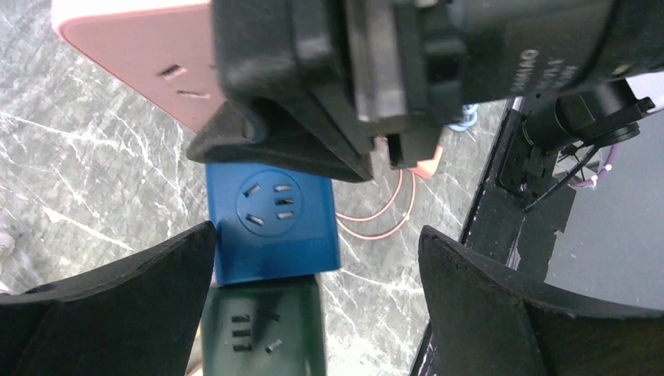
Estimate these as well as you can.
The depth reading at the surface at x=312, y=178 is six inches.
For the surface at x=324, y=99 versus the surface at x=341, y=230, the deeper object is the surface at x=341, y=230.
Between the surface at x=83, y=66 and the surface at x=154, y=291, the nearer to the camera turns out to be the surface at x=154, y=291.
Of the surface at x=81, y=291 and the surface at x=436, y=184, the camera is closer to the surface at x=81, y=291.
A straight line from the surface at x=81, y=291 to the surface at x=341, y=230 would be thirteen inches long.
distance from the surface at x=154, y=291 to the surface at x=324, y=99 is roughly three inches
